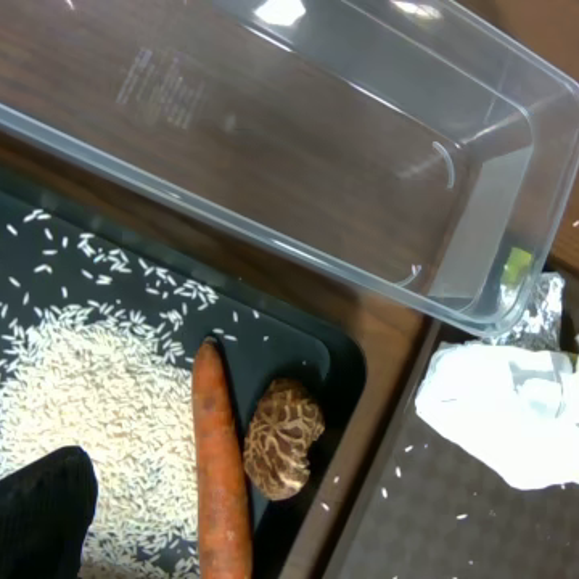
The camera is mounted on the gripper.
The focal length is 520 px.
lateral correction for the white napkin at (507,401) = Right
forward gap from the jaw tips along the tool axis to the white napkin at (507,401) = 0.179 m
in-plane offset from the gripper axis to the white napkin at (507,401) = Right by 0.097 m and down by 0.123 m
